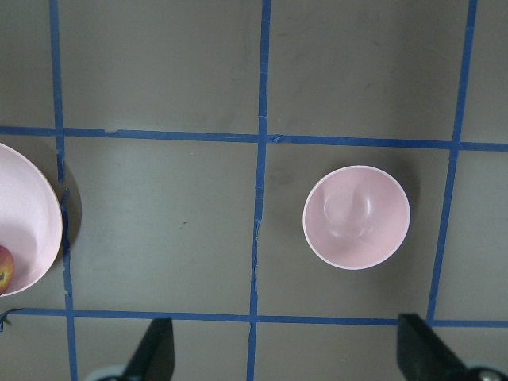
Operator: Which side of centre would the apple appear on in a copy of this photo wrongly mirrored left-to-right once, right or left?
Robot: right
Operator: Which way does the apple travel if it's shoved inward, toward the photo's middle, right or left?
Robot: right
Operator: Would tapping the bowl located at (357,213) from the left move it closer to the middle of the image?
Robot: no
